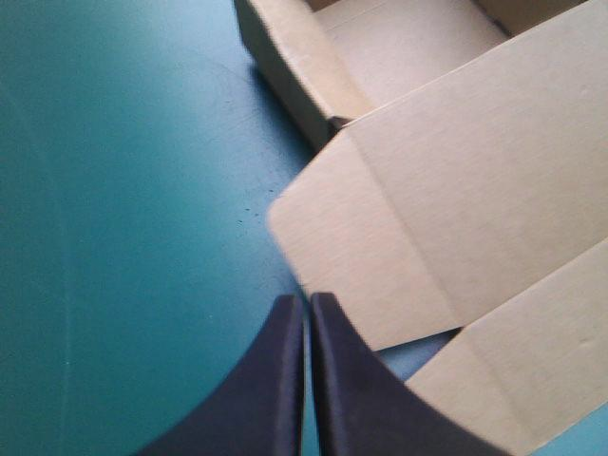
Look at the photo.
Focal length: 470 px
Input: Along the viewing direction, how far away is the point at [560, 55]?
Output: 350mm.
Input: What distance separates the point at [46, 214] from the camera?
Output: 454mm or so.
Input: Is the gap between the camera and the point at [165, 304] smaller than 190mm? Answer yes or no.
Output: No
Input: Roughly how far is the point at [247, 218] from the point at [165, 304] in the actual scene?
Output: I get 106mm.
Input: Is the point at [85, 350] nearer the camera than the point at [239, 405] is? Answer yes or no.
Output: No
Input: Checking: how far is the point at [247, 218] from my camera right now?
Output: Somewhere near 445mm.
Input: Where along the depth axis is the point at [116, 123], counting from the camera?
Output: Close to 496mm.
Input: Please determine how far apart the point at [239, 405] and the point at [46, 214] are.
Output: Around 449mm, point to point.
